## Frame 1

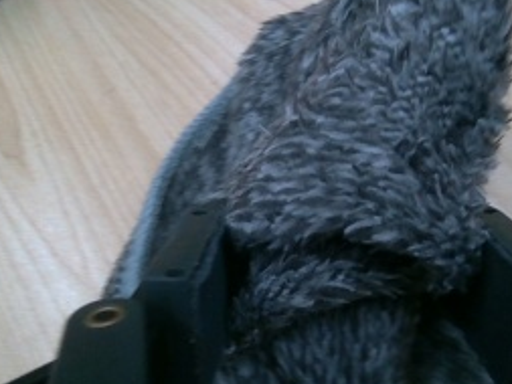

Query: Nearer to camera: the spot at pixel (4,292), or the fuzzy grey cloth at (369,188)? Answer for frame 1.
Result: The fuzzy grey cloth at (369,188)
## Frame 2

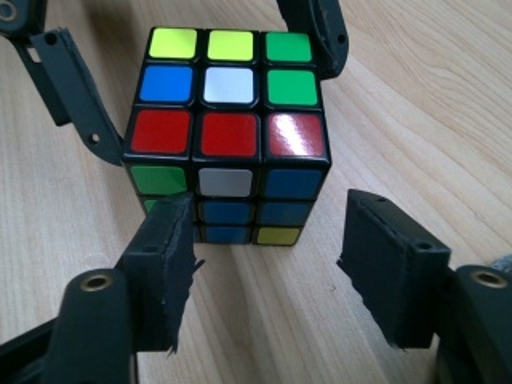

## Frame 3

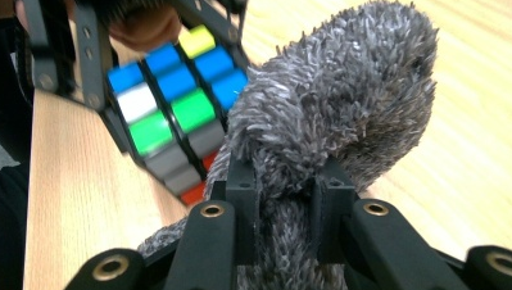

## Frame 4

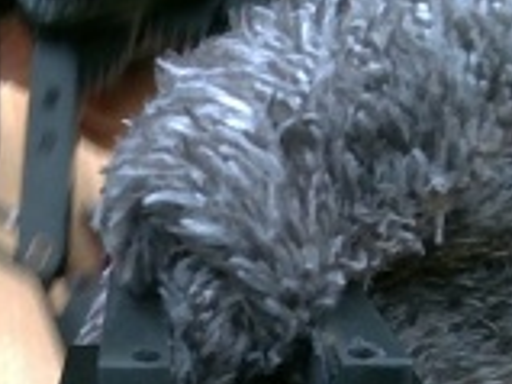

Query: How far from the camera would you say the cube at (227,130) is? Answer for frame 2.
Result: Around 8.0 cm
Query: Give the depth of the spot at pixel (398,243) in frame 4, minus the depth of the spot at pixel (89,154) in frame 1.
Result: -6.4 cm
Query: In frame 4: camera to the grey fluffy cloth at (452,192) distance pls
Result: Around 8.9 cm
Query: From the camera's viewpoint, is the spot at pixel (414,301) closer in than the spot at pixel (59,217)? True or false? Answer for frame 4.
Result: True
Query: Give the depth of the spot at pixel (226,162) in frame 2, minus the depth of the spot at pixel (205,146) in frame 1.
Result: -6.0 cm
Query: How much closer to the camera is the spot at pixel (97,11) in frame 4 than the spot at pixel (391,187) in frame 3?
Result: 3.8 cm
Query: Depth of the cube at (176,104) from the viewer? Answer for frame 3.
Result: Around 11.9 cm
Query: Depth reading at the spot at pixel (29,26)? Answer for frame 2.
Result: Around 8.8 cm
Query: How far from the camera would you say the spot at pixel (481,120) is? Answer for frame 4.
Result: Around 8.8 cm
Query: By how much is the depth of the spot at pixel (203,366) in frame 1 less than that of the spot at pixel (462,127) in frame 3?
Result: 14.6 cm
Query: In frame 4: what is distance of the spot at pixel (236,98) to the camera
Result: Around 8.6 cm
